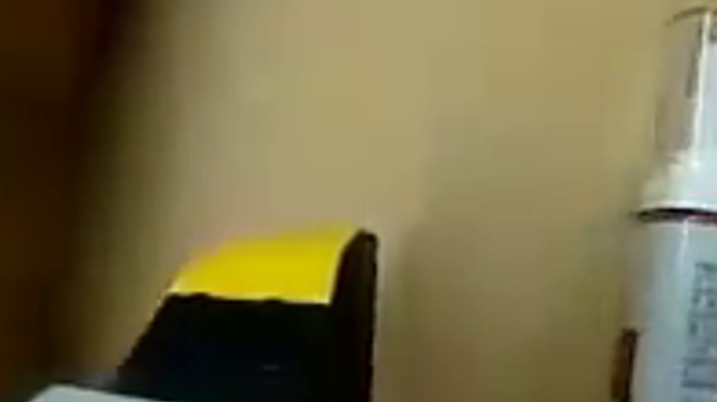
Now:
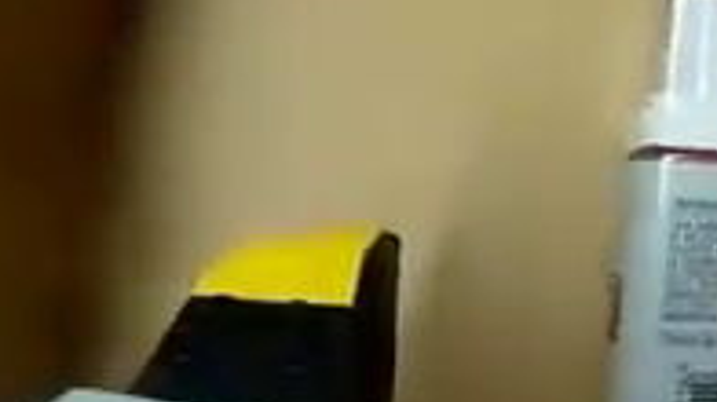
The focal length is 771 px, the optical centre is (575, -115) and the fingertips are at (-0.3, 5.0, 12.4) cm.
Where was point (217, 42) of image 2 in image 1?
[211, 51]
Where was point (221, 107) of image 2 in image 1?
[211, 116]
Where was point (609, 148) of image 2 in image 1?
[620, 185]
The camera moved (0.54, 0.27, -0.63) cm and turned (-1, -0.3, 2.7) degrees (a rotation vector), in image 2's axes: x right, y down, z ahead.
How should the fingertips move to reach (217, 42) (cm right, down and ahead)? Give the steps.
Same point in image 1: (211, 51)
Lens distortion: too large to triangulate
Depth: about 15.8 cm
Right of the camera: about -8.1 cm
Down from the camera: about 3.5 cm
Offset = (right, down, depth) - fingertips = (-8.1, 3.5, 15.8) - (-0.3, 5.0, 12.4) = (-7.8, -1.5, 3.4) cm
If I closed now, would that point be between the fingertips? no
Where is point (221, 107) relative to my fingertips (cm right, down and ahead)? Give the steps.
Same point in image 1: (211, 116)
Lens distortion: too large to triangulate
Depth: about 15.2 cm
Right of the camera: about -7.8 cm
Down from the camera: about 4.9 cm
Offset = (right, down, depth) - fingertips = (-7.8, 4.9, 15.2) - (-0.3, 5.0, 12.4) = (-7.5, -0.1, 2.8) cm
If I closed now, would that point be between the fingertips? no
